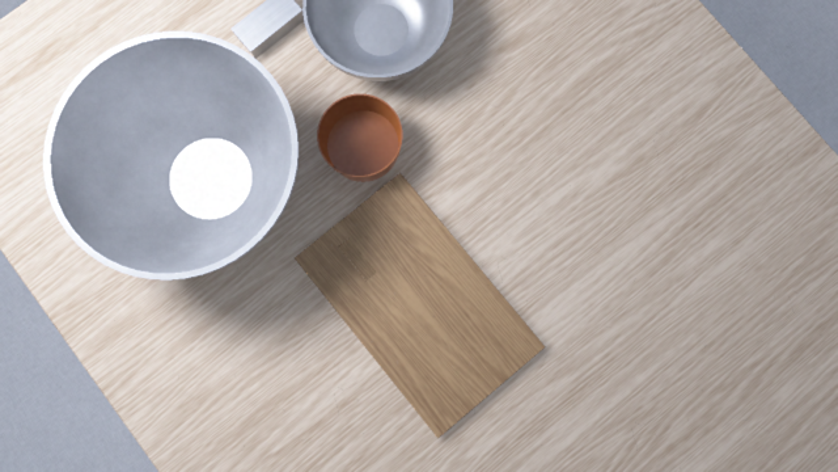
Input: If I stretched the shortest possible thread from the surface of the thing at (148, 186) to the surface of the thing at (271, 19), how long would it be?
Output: 5.7cm
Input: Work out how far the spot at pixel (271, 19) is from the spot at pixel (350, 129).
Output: 13.3cm
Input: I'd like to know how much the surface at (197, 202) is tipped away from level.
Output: 0 deg
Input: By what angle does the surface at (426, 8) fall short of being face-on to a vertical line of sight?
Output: 44 deg
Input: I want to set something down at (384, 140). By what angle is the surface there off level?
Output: 0 deg
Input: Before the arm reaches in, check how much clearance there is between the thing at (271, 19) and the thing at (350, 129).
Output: 10.2cm
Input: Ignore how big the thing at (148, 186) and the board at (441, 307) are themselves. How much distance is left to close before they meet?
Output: 5.0cm
